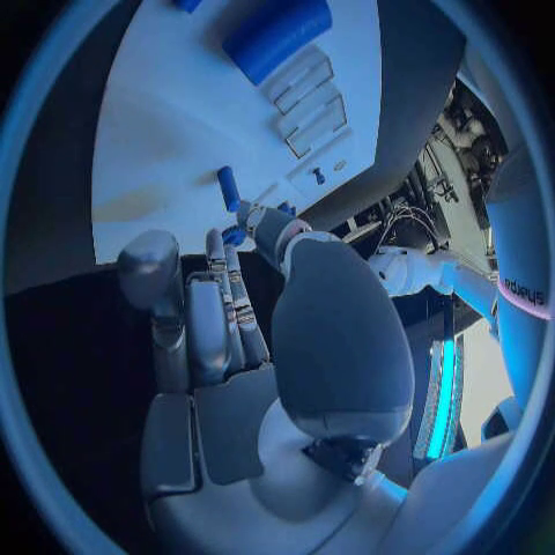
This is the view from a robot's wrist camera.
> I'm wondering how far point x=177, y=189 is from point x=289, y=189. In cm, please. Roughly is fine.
Approximately 17 cm.
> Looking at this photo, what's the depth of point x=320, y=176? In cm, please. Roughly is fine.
Roughly 21 cm from the viewpoint.
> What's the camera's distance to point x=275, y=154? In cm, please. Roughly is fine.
Roughly 17 cm from the viewpoint.
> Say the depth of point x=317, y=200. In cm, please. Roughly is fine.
35 cm, roughly.
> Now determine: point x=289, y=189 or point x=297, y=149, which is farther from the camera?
That's point x=289, y=189.
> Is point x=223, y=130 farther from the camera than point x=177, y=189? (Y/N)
N
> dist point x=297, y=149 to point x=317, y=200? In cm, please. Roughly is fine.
Around 21 cm.
